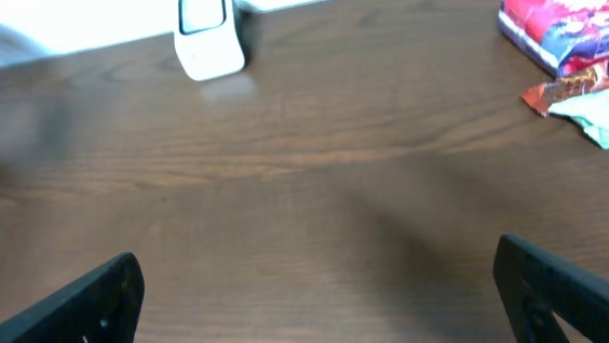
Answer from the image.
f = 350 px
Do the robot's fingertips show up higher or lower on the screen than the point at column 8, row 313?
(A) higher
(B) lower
A

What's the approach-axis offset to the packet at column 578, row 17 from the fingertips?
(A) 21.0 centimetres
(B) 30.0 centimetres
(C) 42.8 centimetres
B

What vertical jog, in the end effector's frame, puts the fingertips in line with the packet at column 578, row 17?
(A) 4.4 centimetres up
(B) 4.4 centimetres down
A

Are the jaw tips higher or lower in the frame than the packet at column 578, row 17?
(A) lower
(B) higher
A

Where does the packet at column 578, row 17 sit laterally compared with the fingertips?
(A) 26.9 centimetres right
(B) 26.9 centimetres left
A

